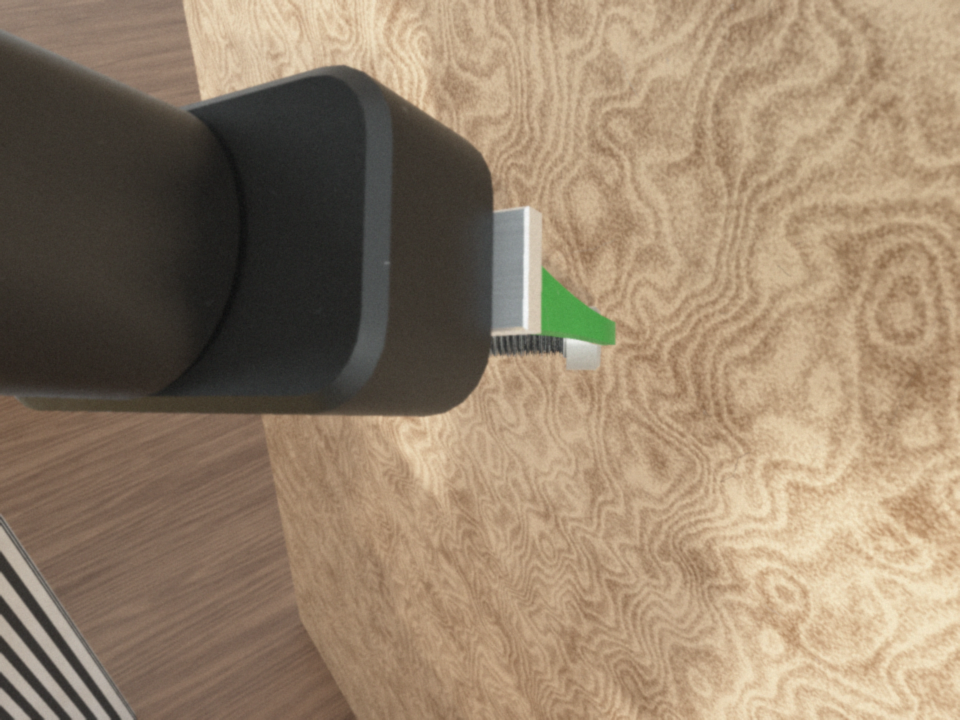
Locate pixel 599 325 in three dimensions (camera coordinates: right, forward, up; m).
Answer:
(0.031, 0.192, 0.009)

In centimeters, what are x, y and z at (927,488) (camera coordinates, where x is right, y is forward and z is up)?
(11.5, 19.2, -3.3)

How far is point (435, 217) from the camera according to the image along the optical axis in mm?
105

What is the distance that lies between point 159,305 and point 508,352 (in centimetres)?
13.5

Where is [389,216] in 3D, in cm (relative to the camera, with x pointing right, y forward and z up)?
(-1.2, 9.5, 1.8)

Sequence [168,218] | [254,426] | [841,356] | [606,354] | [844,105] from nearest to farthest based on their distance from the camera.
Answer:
1. [168,218]
2. [844,105]
3. [841,356]
4. [606,354]
5. [254,426]

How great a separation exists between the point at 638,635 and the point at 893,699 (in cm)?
12.7

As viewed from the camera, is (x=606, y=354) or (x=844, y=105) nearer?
(x=844, y=105)

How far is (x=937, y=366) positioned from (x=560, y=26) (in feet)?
0.488

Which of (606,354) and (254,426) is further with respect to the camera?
(254,426)

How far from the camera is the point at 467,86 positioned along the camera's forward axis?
0.955ft

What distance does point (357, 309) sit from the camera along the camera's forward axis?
94mm

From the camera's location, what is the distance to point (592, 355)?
211mm

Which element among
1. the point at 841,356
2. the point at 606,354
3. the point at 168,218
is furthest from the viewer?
the point at 606,354

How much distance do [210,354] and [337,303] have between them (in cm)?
2.4

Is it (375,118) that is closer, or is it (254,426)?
(375,118)

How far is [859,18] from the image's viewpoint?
0.162 metres

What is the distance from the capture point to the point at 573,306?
0.560ft

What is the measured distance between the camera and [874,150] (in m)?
0.170

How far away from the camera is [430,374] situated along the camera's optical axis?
106 millimetres

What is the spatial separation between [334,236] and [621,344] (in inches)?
7.46

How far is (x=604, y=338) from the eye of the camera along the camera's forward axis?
19.6cm
